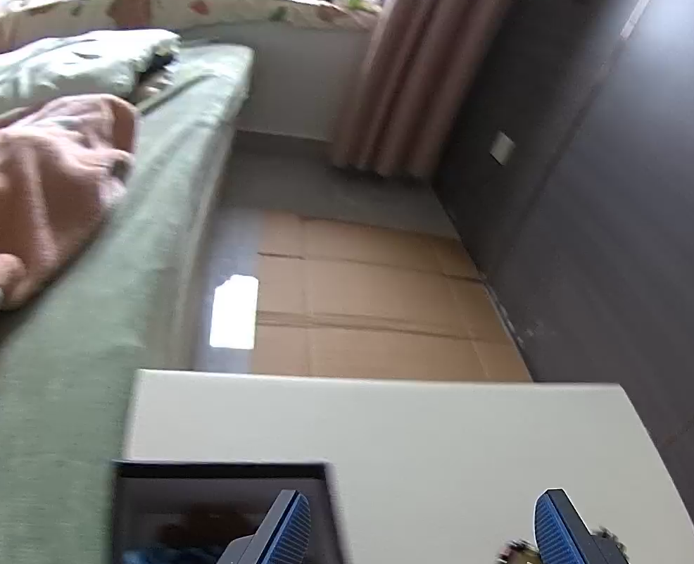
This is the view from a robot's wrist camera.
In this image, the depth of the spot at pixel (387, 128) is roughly 1536 mm.
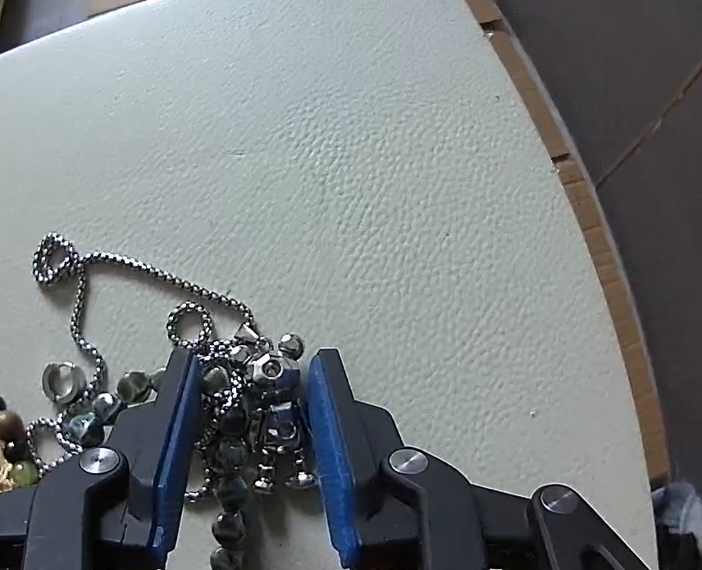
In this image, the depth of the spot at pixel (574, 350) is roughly 130 mm.
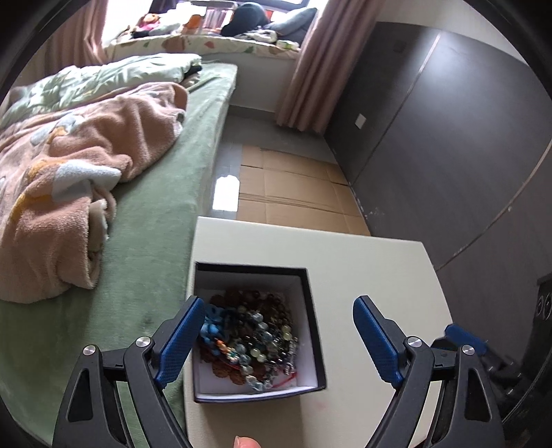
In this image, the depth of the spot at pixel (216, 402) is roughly 108 mm.
